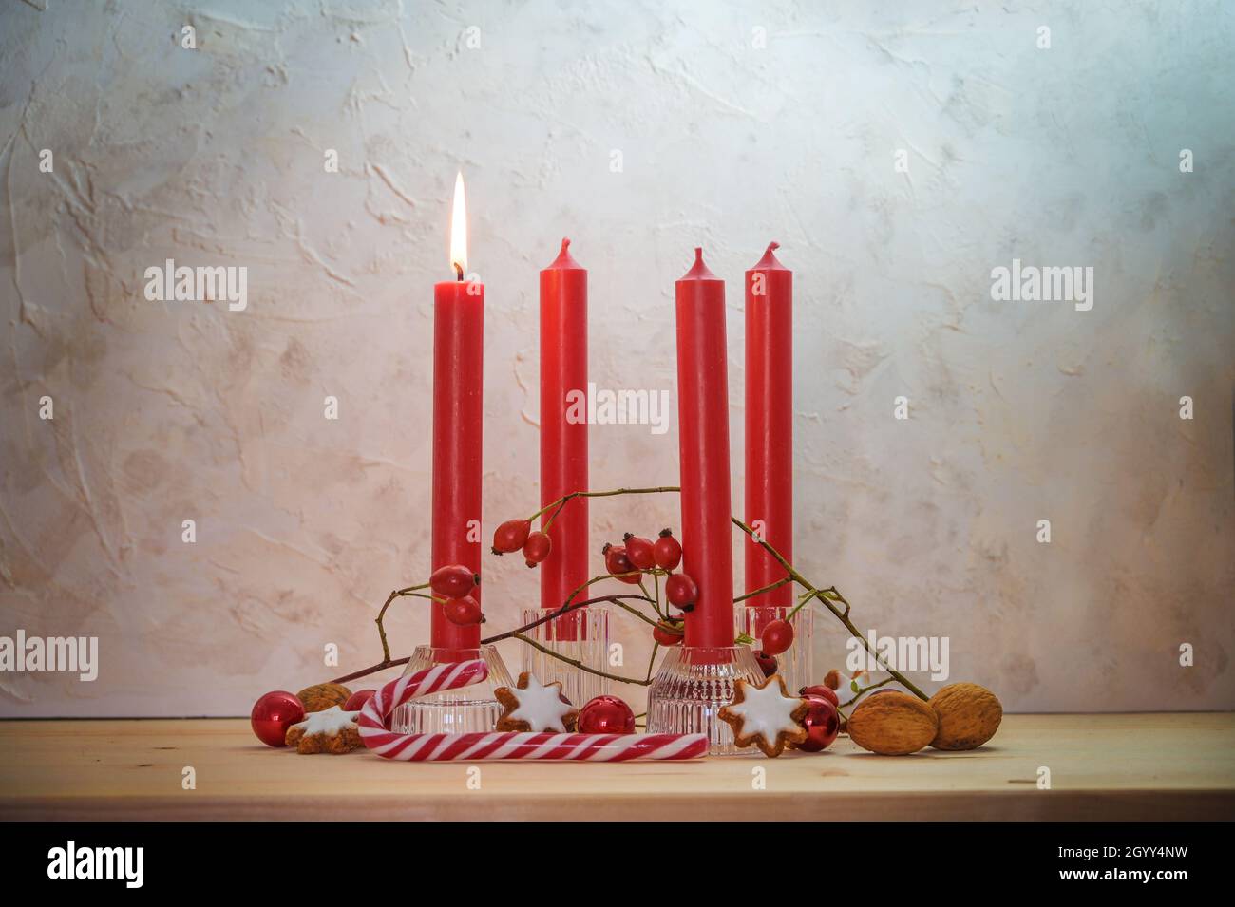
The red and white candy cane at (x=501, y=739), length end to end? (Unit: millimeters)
It's 149 mm long.
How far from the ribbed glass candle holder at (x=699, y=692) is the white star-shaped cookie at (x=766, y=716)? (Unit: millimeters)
Somewhere around 33 mm.
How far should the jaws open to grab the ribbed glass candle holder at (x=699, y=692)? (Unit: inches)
That'd be about 2 in.
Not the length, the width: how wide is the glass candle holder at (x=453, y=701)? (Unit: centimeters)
Something like 6 cm.
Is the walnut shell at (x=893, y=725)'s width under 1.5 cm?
no
